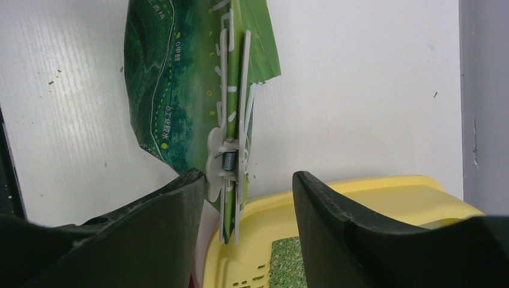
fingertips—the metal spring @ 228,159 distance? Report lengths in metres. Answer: 0.018 metres
